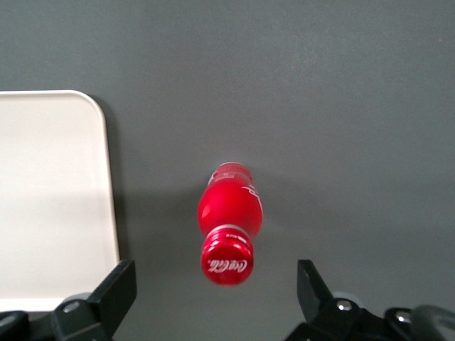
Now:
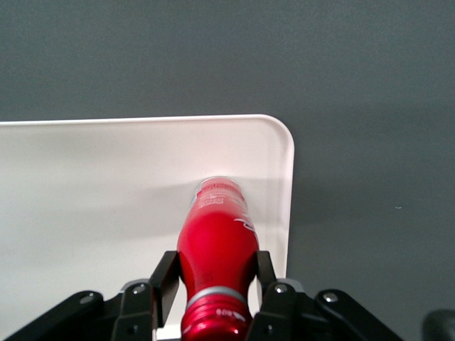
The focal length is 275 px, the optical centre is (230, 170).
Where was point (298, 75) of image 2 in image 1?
[105, 64]
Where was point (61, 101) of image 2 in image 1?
out of view
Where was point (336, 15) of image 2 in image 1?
[129, 16]
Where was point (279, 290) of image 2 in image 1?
on the gripper
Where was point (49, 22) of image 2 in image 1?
out of view
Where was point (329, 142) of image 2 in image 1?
[141, 121]
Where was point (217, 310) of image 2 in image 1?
moved
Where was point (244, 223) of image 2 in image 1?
moved
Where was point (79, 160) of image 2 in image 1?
out of view
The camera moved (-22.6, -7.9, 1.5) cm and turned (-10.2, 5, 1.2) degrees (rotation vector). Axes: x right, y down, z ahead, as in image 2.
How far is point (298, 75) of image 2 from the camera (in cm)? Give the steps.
Same point in image 1: (105, 64)
Lens distortion: small
Corrected for the turn = (105, 64) rotated by (10.2, -5, -1.2) degrees = (58, -1)
Disparity in x = 58 - 298 = -240 px
Pixels from centre = 58 - 230 = -172 px
Depth = (focal length · move right - pixels from centre · move ahead) / disparity = (275 · (-22.6) - (-172) · 1.5) / (-240) = (-6215 - (-258)) / (-240) = -5957 / (-240) = 24.8 cm
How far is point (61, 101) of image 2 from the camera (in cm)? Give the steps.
Same point in image 1: out of view, so can't triangulate
Estimated depth ≈ 23.5 cm
